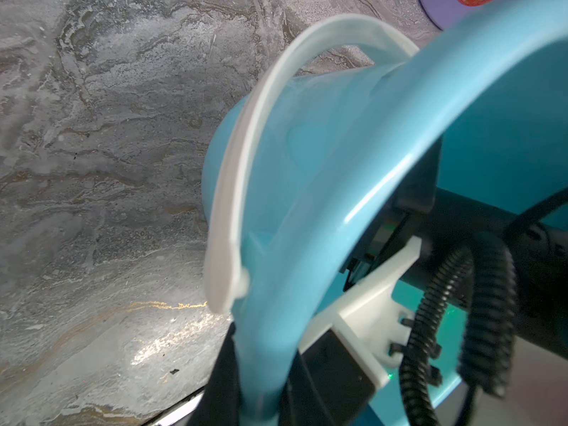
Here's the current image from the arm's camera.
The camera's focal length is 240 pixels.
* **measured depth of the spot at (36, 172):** 17.2 cm.
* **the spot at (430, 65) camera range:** 5.5 cm.
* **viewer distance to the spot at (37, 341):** 17.7 cm.
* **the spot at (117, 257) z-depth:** 19.7 cm.
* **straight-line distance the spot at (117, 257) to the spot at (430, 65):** 23.7 cm.
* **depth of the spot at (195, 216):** 22.5 cm.
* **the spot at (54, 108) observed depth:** 17.5 cm.
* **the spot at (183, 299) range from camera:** 22.1 cm.
